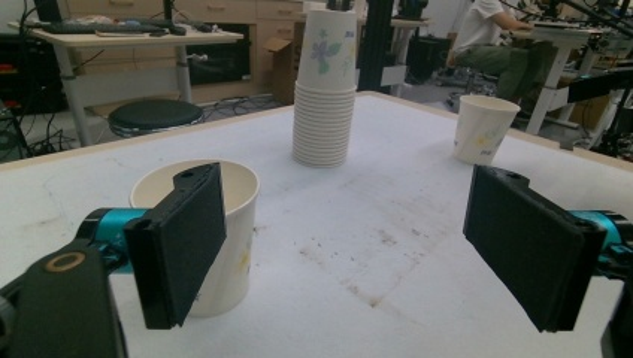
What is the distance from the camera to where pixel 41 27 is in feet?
4.067

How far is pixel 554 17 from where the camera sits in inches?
51.79

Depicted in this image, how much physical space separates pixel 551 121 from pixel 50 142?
358.7 cm

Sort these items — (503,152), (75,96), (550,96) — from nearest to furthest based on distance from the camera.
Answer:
(503,152) → (75,96) → (550,96)

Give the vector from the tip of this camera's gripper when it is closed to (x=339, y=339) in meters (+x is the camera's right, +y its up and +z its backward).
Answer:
(0.004, -0.090, -0.083)

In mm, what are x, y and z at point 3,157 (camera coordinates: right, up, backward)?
(-1243, 85, -1279)

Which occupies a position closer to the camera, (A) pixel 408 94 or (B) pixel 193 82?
(B) pixel 193 82

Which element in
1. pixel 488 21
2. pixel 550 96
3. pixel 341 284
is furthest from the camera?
pixel 488 21

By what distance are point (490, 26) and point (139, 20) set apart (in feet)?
8.106

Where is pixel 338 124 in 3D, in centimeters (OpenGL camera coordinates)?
(2.5, 6.3, -37.8)

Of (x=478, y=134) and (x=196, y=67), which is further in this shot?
(x=196, y=67)

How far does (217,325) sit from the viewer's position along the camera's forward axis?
198 millimetres

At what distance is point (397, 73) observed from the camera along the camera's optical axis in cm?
269.8

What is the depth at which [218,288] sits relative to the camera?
0.194 metres

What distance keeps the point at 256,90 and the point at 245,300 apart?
2.882 meters

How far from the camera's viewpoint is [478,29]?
255.2 centimetres

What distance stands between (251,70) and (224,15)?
0.482m

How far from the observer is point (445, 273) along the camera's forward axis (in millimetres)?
253

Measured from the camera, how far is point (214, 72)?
262.2 centimetres

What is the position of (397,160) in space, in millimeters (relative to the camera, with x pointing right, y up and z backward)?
(109, 25, -436)

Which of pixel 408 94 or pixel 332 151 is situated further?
pixel 408 94

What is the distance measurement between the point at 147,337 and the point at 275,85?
2777mm

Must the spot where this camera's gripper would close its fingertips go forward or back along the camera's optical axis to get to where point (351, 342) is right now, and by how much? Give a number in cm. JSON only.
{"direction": "forward", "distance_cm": 8.2}

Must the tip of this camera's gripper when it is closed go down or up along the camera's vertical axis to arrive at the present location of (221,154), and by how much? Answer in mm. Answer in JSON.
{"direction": "up", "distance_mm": 38}

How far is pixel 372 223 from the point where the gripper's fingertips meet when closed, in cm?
20.0

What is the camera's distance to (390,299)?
0.744 ft

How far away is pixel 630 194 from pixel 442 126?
10.65 inches
